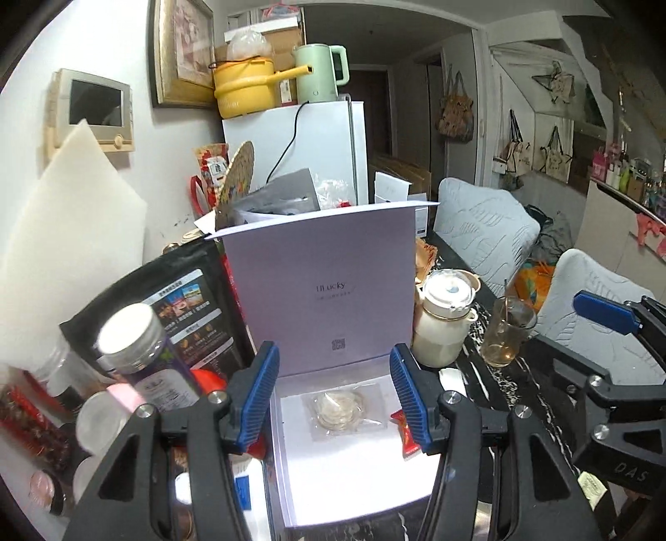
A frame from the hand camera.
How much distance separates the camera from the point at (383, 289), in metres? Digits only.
0.316
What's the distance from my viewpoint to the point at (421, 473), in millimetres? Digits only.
254
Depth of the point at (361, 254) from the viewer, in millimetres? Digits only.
291
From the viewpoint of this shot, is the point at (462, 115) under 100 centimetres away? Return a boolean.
false
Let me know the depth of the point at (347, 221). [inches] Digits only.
10.6
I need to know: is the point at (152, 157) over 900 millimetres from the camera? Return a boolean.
false
